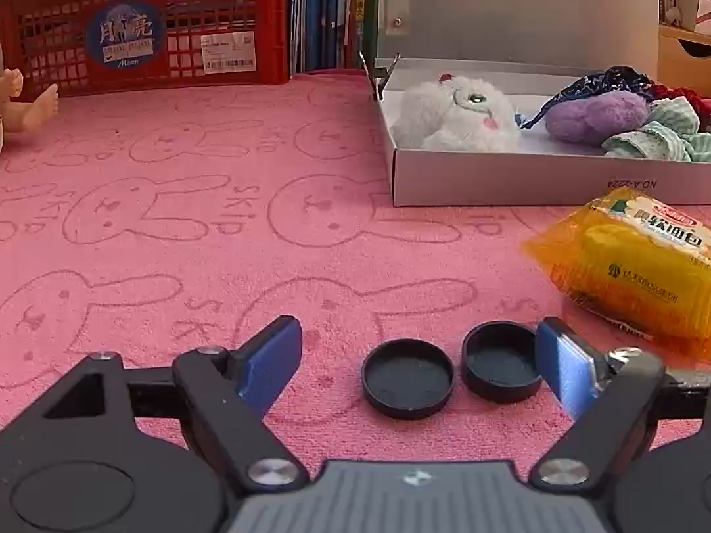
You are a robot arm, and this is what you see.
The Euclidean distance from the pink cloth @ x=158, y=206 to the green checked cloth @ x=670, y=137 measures 335 mm.
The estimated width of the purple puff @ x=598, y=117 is 35 mm.
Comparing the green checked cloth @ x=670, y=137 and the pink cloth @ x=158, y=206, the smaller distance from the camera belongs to the pink cloth.
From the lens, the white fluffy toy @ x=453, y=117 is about 293 mm away.
